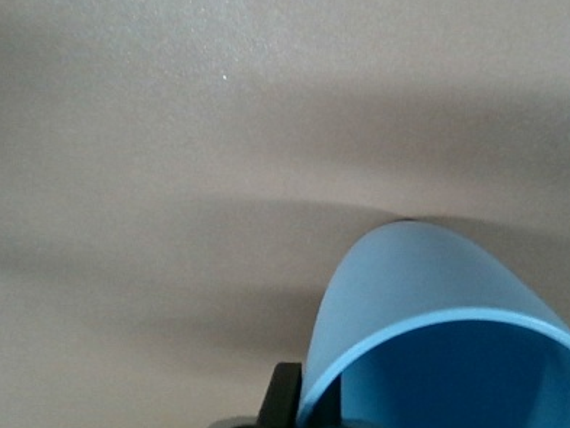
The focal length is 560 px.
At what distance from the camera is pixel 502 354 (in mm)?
187

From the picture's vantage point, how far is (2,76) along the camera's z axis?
0.230 m

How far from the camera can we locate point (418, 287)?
5.31 inches

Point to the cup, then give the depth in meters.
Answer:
[466, 396], 0.192 meters

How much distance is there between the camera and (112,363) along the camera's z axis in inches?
10.09

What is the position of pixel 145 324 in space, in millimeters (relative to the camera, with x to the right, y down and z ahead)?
(-59, 48, 250)

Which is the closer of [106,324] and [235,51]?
[235,51]

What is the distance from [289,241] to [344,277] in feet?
0.174

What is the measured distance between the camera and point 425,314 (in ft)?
0.384

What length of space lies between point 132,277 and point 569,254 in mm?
183

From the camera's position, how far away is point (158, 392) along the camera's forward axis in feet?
0.844

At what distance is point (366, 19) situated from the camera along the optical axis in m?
0.208

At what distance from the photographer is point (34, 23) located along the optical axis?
0.223 meters

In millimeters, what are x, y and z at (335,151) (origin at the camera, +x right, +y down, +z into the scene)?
(20, -25, 222)

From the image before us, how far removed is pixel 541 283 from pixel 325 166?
0.103 metres

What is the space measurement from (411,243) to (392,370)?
63 millimetres

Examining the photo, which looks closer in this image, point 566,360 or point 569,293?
point 566,360

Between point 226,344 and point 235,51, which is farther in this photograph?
point 226,344
